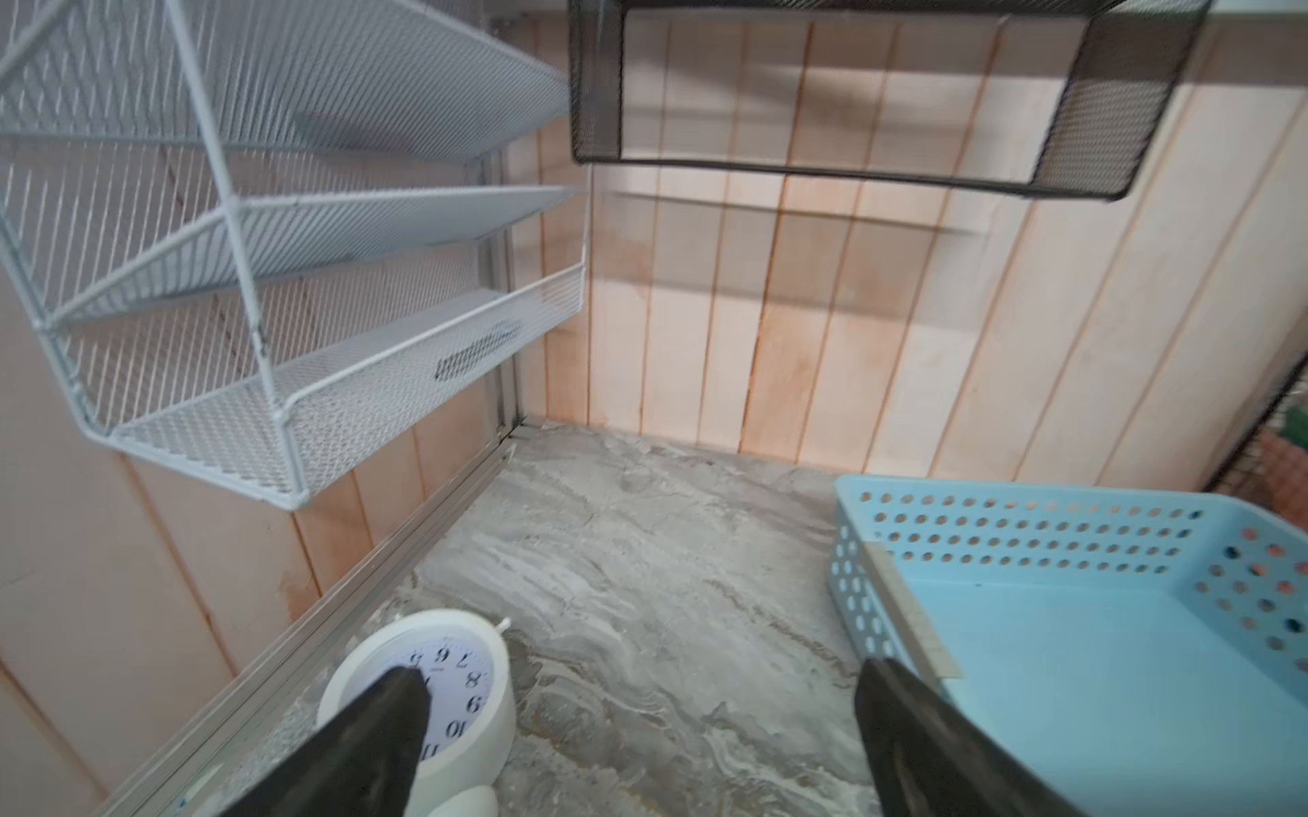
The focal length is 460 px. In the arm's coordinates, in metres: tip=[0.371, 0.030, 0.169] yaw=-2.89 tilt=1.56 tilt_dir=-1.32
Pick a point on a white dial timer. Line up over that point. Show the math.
White dial timer: pixel (443, 642)
Going straight down, the gripper lands: below the picture
Offset right in the picture ≈ -0.104 m
Offset up in the picture ≈ 0.109 m
Picture right, in the arm's axes = (cos(yaw), sin(yaw)) = (cos(-2.89), sin(-2.89)) = (-0.969, -0.249)
Picture up, in the arm's axes = (-sin(yaw), cos(yaw)) = (0.249, -0.969)
Move = offset right · picture right + offset up · picture up = -0.104 · (-0.969, -0.249) + 0.109 · (0.249, -0.969) = (0.128, -0.080) m
Target = tip + move = (0.371, 0.030) + (0.128, -0.080) = (0.499, -0.050) m
Distance to move = √(0.128² + (-0.080)²) = 0.151 m
Already lined up (within 0.02 m)? 0.151 ≥ 0.02, so no
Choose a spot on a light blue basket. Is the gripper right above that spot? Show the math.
Light blue basket: pixel (1114, 608)
Going straight down, the gripper lands: below the picture
Offset right in the picture ≈ 0.360 m
Offset up in the picture ≈ 0.179 m
Picture right, in the arm's axes = (cos(yaw), sin(yaw)) = (cos(-2.89), sin(-2.89)) = (-0.969, -0.249)
Picture up, in the arm's axes = (-sin(yaw), cos(yaw)) = (0.249, -0.969)
Move = offset right · picture right + offset up · picture up = 0.360 · (-0.969, -0.249) + 0.179 · (0.249, -0.969) = (-0.304, -0.263) m
Target = tip + move = (0.371, 0.030) + (-0.304, -0.263) = (0.067, -0.233) m
Distance to move = √((-0.304)² + (-0.263)²) = 0.402 m
Lined up (within 0.02 m)? 0.402 ≥ 0.02, so no
